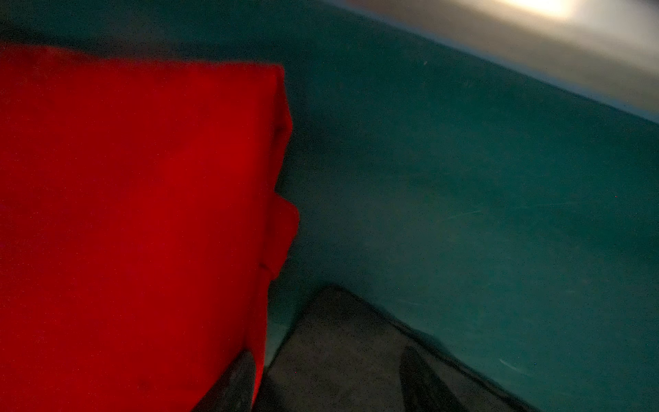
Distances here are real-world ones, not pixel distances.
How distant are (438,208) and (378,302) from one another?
0.06 m

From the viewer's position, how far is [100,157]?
8.3 cm

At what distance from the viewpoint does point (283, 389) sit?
112mm

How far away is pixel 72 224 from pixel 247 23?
0.362 ft

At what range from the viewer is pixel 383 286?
0.386 ft

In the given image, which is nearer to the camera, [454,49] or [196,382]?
[196,382]

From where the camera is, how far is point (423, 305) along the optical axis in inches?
4.68

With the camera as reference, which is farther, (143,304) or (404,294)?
(404,294)

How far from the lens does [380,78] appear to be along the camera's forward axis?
0.394 ft

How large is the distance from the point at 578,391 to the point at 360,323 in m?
0.13

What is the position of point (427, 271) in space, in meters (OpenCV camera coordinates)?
(0.052, 0.028, 0.120)

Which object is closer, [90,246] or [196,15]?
[90,246]

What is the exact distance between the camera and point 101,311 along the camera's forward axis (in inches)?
3.06

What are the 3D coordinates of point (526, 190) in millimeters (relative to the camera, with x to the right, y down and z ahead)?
(109, -12, 125)

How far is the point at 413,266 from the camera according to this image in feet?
0.39

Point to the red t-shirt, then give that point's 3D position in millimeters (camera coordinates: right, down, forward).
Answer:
(136,220), at (-66, 2, 80)

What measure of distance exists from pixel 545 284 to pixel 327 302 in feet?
0.39

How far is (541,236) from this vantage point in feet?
0.41
